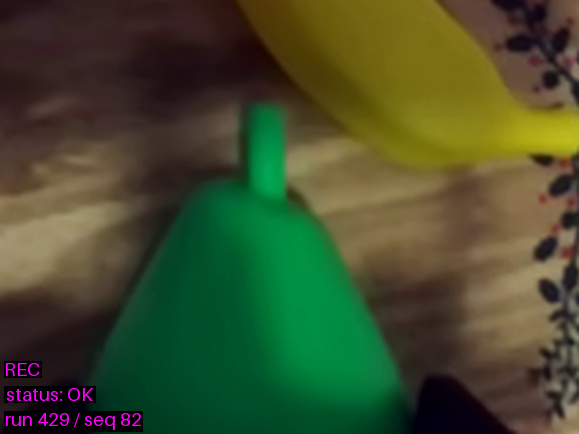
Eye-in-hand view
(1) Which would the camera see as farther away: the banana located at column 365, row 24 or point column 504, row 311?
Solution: Point column 504, row 311.
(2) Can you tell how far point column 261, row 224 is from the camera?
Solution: 128 millimetres.
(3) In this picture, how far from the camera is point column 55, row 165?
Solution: 153 millimetres.
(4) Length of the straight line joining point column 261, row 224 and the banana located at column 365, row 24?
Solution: 43 millimetres.
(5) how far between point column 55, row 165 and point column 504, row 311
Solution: 107 millimetres.
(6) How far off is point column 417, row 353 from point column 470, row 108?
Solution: 57 millimetres.
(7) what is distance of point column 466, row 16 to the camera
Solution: 164 millimetres.
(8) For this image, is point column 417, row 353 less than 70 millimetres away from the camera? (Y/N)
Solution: N.
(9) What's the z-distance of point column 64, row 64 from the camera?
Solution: 153 millimetres.
